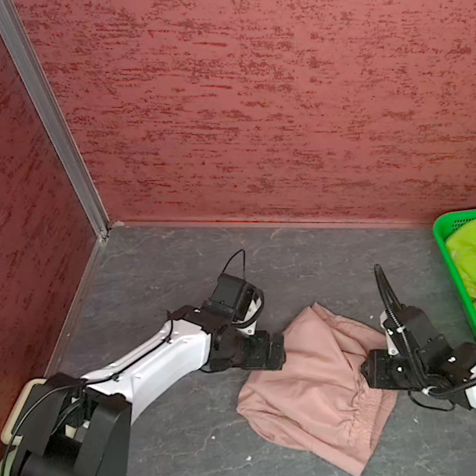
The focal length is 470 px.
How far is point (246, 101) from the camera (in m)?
0.985
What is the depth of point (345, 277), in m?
1.133
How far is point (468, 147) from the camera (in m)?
1.084
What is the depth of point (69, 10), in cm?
85.7
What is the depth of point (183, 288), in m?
1.108
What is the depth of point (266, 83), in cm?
95.4
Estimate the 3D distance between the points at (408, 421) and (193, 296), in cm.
54.9
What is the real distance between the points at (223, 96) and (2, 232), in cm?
49.7
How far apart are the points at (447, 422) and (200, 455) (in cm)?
47.1
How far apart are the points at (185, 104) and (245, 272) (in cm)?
39.8
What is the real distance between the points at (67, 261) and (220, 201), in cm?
39.2
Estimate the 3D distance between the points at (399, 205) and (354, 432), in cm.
61.5
